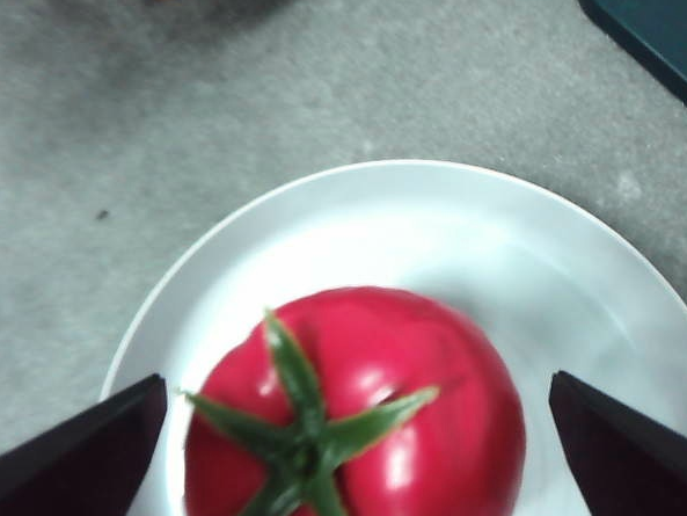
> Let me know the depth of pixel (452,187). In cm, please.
I'd estimate 16.7 centimetres.
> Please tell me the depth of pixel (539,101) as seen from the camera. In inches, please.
Maybe 7.2 inches.
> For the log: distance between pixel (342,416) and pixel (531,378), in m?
I'd say 0.080 metres.
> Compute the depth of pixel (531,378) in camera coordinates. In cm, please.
It's 15.9 centimetres away.
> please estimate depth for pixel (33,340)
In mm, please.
That's 198 millimetres.
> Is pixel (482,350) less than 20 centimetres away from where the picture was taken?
Yes.
